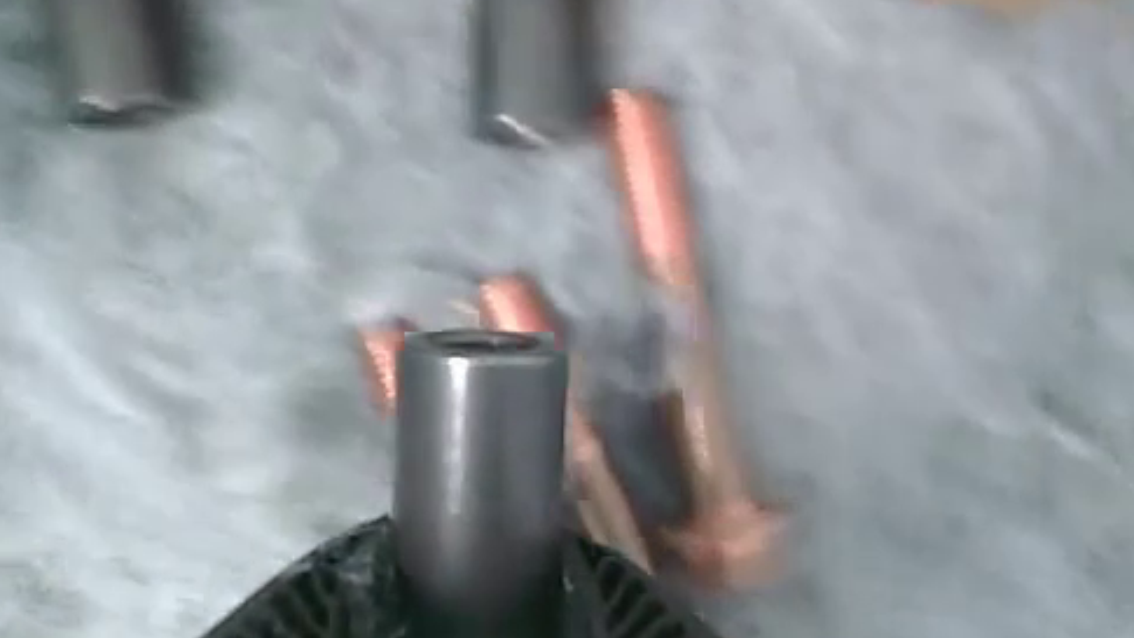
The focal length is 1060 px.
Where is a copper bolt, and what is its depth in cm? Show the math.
Location: (728, 538)
Opposite edges: (663, 101), (733, 585)
Span in the image = √((733 − 663)² + (585 − 101)²) = 489 px
Actual span ≈ 7.6 cm
Depth = focal length × actual span / span in the image = 1060 × 7.6 / 489 = 16.5 cm
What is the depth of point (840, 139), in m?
0.167
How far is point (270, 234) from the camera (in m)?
0.167
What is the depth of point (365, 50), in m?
0.167
